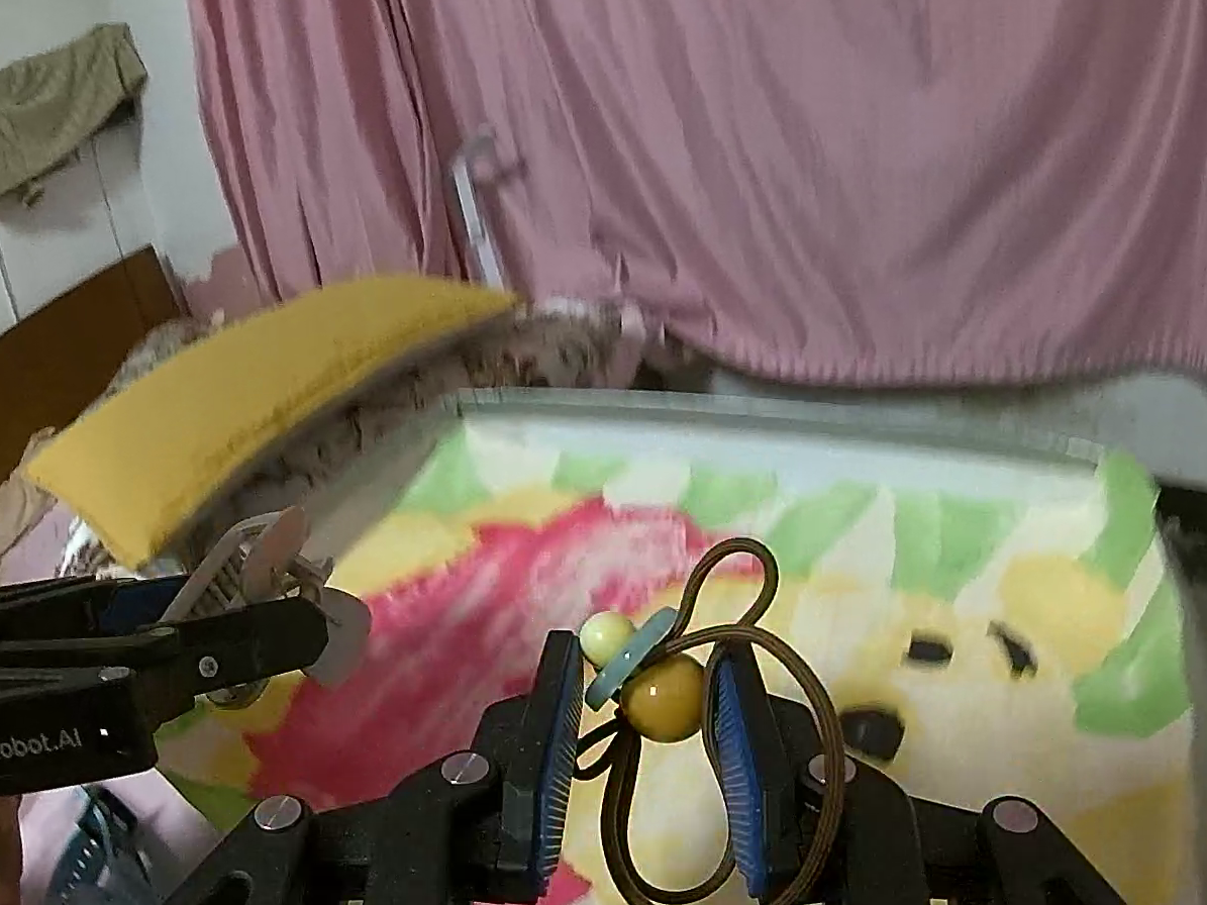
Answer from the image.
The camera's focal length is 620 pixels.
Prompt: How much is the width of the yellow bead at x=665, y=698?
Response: 1.5 cm

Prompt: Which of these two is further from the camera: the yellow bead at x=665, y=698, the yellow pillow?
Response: The yellow pillow

